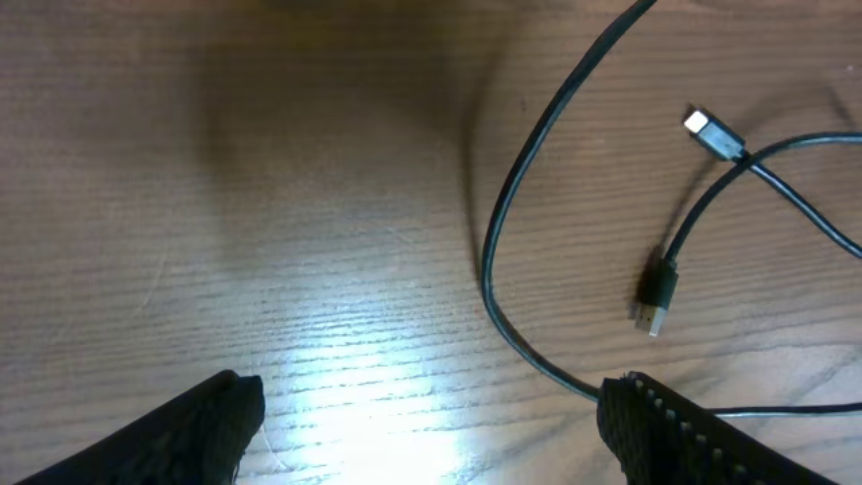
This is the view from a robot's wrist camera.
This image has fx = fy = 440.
Query: Which way must you shift to be aligned with the plug at (656, 288): left or right? Reply in plain English.
Result: Right, judging by the image.
Query: If we only count the gripper's forward direction, how far is the plug at (656, 288) from the fingertips? Measure in mm. Reply in plain English.
Result: 104 mm forward.
